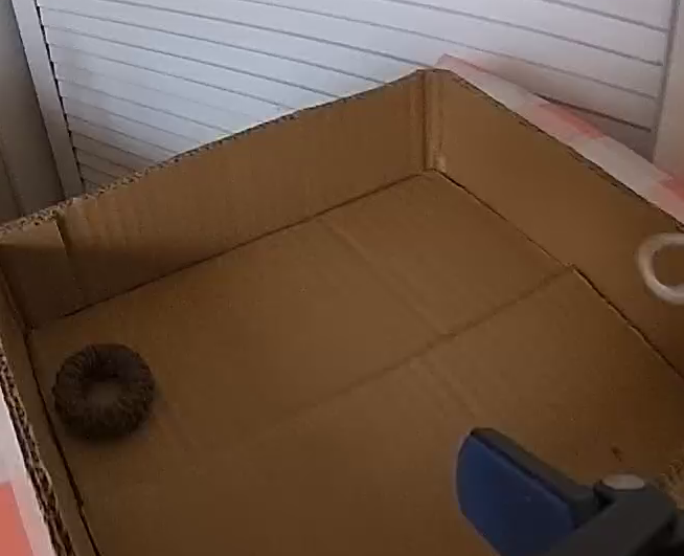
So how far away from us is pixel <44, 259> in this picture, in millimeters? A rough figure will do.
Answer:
329 mm.
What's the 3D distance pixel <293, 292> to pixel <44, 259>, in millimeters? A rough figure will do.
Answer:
116 mm.
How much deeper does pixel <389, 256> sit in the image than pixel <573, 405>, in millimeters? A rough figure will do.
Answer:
78 mm.
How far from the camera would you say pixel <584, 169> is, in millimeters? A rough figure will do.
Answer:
323 mm.
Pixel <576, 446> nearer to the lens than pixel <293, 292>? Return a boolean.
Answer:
True
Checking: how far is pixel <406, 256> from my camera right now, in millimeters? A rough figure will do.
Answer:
379 mm.
